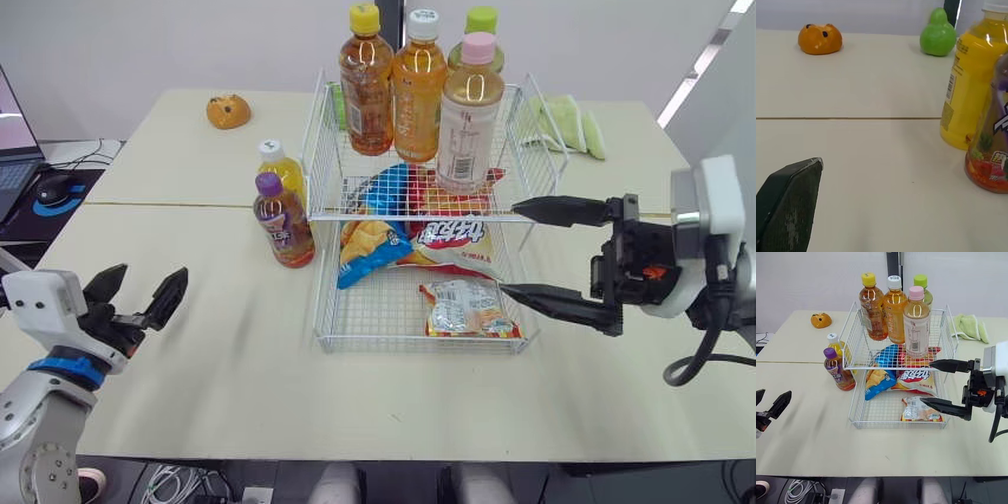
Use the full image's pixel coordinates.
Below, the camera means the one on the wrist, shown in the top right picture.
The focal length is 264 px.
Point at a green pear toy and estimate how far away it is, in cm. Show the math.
Pixel: (937, 35)
Opposite edges: (930, 55), (947, 19)
Size in the image = √((947 − 930)² + (55 − 19)²) = 40 px
True size ≈ 7.6 cm
Depth = focal length × true size / size in the image = 264 × 7.6 / 40 = 50.2 cm
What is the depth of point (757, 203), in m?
0.07
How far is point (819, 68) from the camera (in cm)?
45.4
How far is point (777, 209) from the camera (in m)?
0.06
